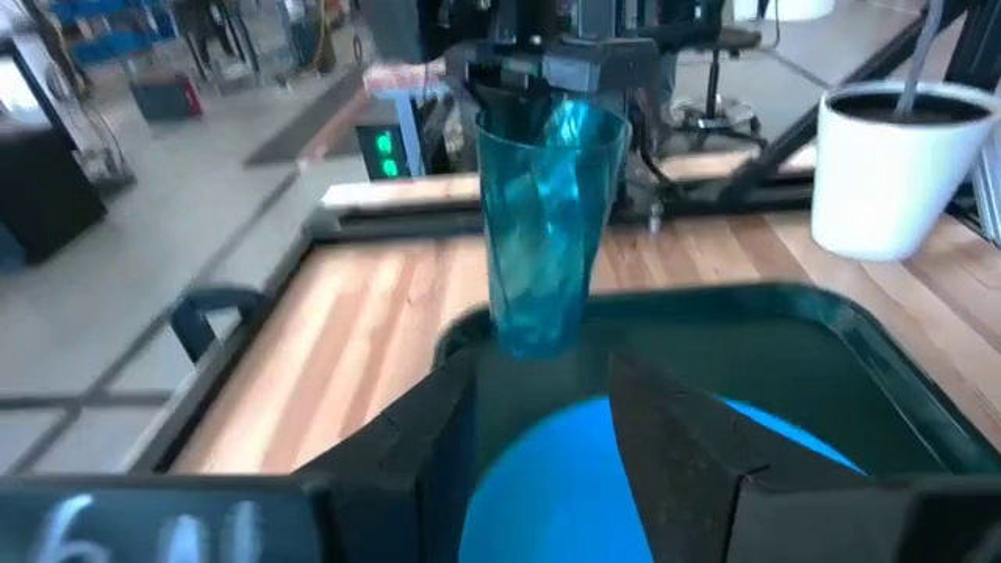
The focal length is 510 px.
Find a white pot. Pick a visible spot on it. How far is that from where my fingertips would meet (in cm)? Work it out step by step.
Where the fingertips would meet: pixel (551, 374), depth ≈ 11.0 cm
White pot: pixel (900, 163), depth ≈ 42.6 cm
Ahead = object depth − fingertip depth = 42.6 − 11.0 = 31.6 cm
Right of the fingertips ≈ 32.7 cm
Down from the fingertips ≈ -12.3 cm
Total distance = √(ahead² + right² + down²) = √(31.6² + 32.7² + (-12.3)²) = 47.1 cm
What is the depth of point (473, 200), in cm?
65.8
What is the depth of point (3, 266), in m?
2.597
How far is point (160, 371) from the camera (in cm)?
176.5
